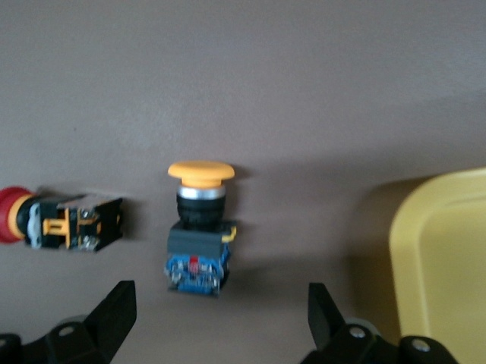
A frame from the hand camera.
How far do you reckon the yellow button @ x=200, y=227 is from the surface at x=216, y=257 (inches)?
That's roughly 0.8 in.
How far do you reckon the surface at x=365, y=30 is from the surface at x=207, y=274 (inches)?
That's roughly 6.8 in.
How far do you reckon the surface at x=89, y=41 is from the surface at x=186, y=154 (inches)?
That's roughly 3.9 in.
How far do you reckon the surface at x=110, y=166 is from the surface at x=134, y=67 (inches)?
That's roughly 2.7 in.
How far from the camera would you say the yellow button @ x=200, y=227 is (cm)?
About 17.5 cm.
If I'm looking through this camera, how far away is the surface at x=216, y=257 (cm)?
Maybe 17.2 cm.
